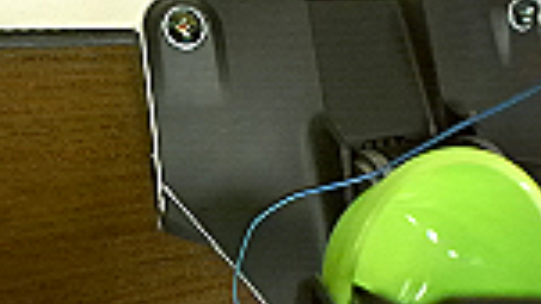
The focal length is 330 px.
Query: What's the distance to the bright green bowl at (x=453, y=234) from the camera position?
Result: 15.5 cm
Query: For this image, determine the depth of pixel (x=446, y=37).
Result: 51.0 cm
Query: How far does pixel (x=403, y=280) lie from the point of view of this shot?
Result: 16.0 cm
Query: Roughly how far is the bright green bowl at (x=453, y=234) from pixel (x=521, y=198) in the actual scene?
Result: 3.4 cm
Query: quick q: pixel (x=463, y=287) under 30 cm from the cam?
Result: yep
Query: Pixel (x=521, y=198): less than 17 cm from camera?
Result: yep
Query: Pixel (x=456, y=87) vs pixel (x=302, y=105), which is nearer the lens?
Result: pixel (x=302, y=105)
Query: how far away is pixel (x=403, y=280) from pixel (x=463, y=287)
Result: 2.6 cm
